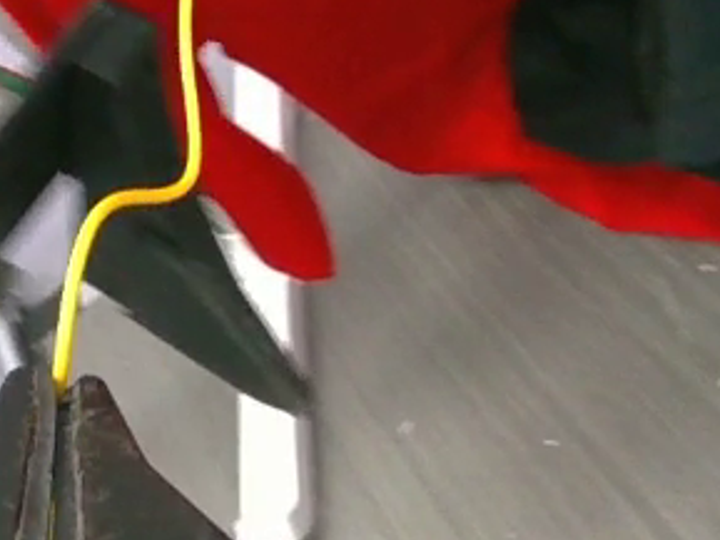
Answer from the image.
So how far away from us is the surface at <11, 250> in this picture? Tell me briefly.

The surface at <11, 250> appears at a camera distance of 246 mm.

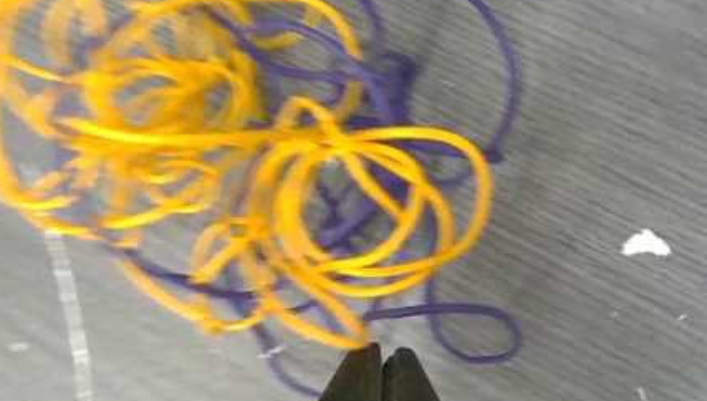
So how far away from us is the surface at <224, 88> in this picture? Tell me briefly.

The surface at <224, 88> appears at a camera distance of 192 mm.

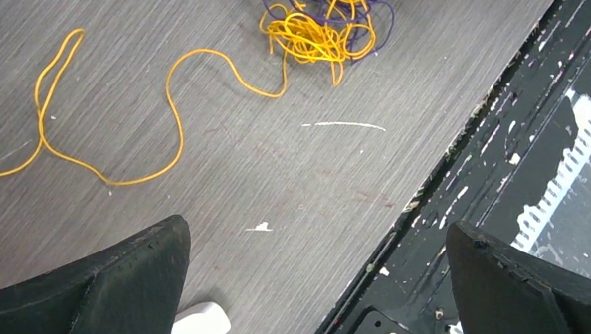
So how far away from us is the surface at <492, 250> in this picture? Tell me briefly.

The surface at <492, 250> appears at a camera distance of 107 mm.

